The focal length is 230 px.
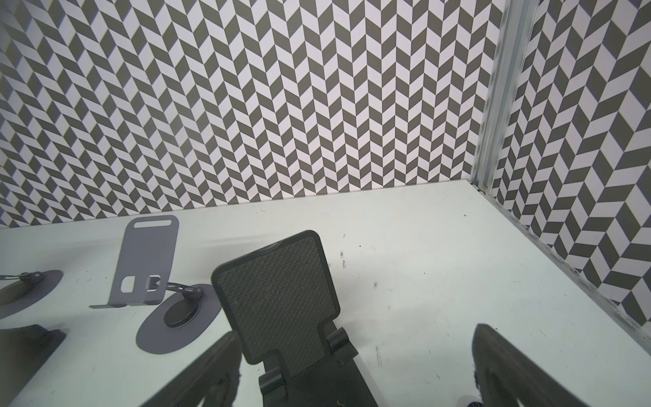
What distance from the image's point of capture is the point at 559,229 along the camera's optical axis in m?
0.332

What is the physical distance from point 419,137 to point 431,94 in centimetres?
7.2

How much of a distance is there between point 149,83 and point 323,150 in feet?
1.039

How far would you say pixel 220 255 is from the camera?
0.337 metres

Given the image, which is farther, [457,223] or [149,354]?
[457,223]

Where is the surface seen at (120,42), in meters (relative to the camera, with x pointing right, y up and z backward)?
(-0.368, 0.259, -0.364)

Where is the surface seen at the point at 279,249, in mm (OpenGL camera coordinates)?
(-46, -22, -149)

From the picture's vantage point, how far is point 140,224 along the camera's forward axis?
231mm

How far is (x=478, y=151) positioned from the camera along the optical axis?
46.0 centimetres

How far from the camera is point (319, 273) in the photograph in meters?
0.160

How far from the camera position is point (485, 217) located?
1.150ft

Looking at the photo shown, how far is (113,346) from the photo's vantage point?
23.8 cm

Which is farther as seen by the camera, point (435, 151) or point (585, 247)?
point (435, 151)

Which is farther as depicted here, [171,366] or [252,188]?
[252,188]

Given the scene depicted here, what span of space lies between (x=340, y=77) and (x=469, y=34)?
8.49 inches

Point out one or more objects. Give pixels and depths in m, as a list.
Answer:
- empty black phone stand (278, 299): 0.151 m

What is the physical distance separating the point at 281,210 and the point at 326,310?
0.294 m

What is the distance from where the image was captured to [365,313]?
23.7cm
